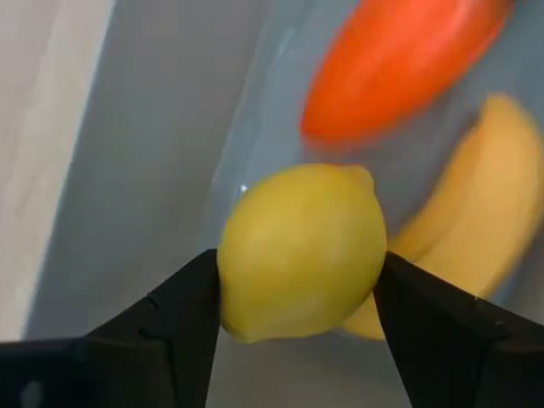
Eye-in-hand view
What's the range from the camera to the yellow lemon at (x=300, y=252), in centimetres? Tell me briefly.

From the viewpoint of this photo, the yellow lemon at (x=300, y=252) is 7.3 centimetres away.

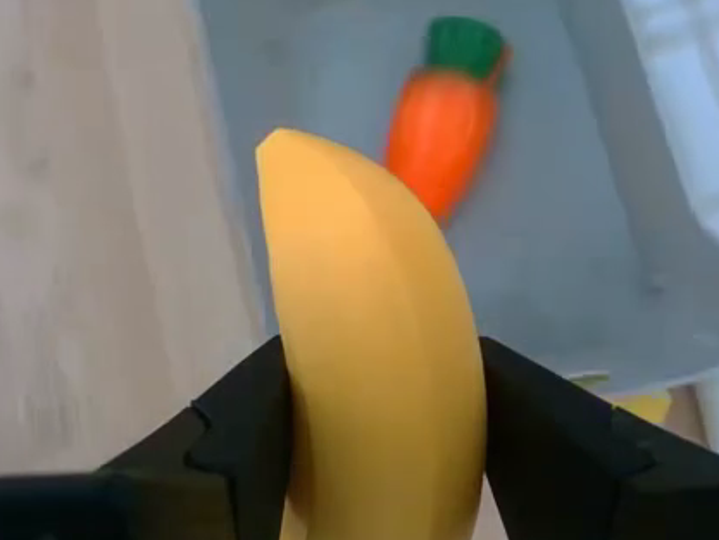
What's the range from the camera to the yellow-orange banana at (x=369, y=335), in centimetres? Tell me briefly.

From the viewpoint of this photo, the yellow-orange banana at (x=369, y=335) is 7.8 centimetres away.

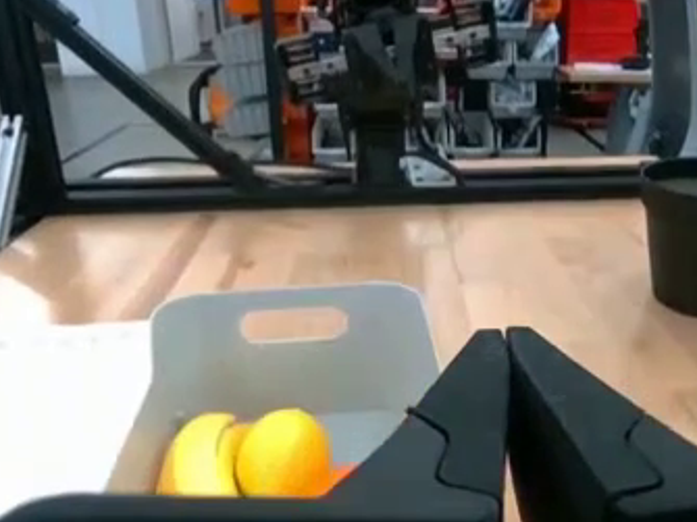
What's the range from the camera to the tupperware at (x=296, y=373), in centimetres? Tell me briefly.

From the viewpoint of this photo, the tupperware at (x=296, y=373) is 39.3 centimetres away.

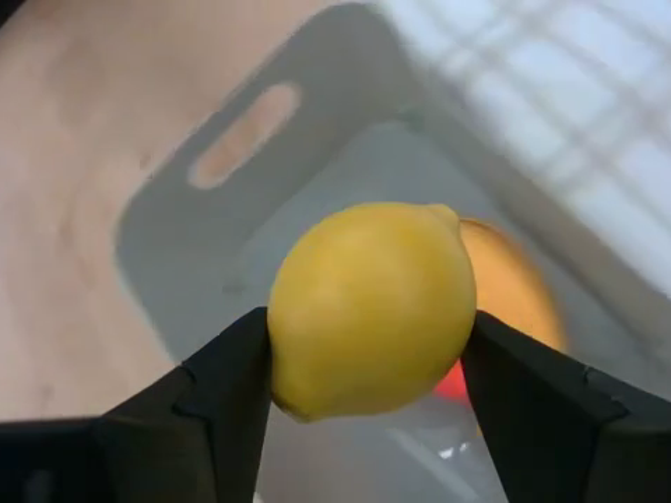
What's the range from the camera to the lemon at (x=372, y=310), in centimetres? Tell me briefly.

From the viewpoint of this photo, the lemon at (x=372, y=310) is 7.3 centimetres away.

